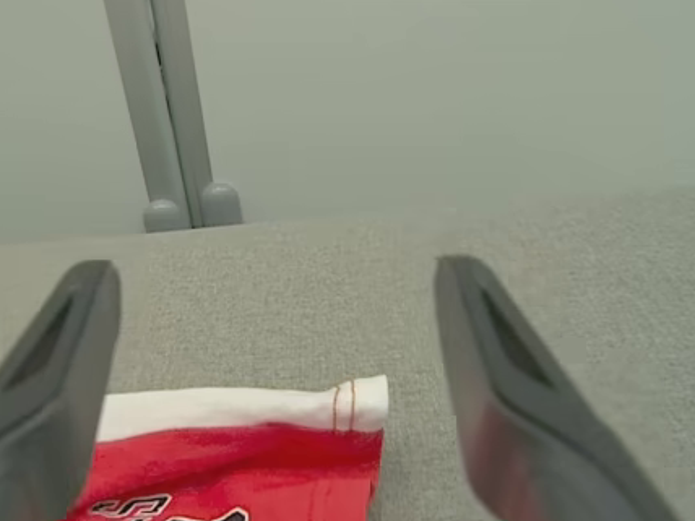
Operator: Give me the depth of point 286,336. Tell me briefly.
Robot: Looks like 35.2 centimetres.
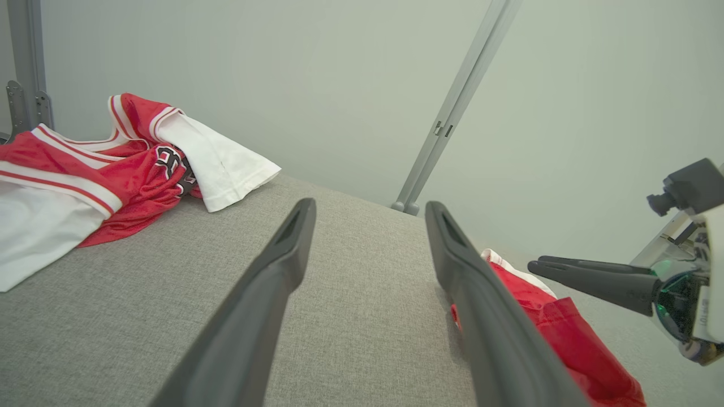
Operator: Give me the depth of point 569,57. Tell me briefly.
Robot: Looks like 66.0 centimetres.
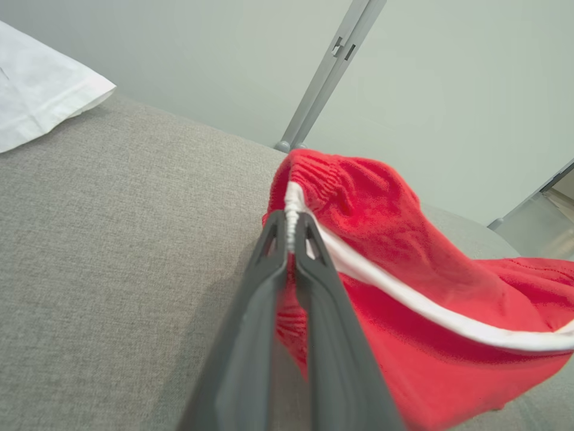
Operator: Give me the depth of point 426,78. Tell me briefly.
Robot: Looks like 67.3 centimetres.
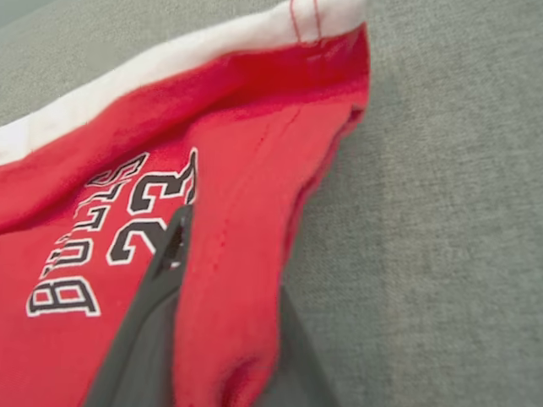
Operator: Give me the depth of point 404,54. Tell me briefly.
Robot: Looks like 14.8 centimetres.
